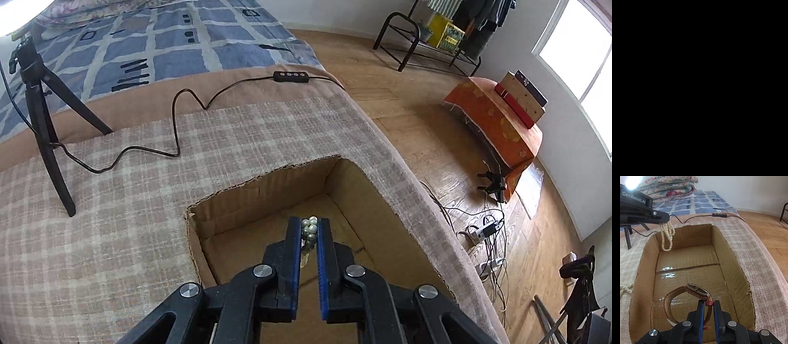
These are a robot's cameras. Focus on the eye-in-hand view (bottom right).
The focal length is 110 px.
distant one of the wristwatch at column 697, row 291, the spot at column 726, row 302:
The spot at column 726, row 302
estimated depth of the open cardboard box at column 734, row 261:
18.4 cm
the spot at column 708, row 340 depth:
13.7 cm
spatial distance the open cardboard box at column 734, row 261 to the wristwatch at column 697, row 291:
9.5 cm
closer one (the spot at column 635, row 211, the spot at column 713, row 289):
The spot at column 635, row 211
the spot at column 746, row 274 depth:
23.1 cm
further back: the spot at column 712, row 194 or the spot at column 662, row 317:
The spot at column 712, row 194
